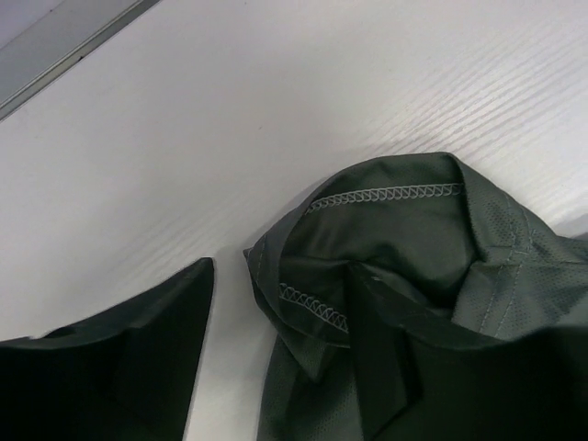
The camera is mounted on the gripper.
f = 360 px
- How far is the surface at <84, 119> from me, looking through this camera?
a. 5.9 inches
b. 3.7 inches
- a
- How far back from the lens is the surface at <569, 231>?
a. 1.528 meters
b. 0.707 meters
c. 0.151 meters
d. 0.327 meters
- c
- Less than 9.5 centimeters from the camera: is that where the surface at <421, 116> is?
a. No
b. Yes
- a
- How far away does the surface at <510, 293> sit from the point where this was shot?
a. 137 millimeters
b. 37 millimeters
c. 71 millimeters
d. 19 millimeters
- a
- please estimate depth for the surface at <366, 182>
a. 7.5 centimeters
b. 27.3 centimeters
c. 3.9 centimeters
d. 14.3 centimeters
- d
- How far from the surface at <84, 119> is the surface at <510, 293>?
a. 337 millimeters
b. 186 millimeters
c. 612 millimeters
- b
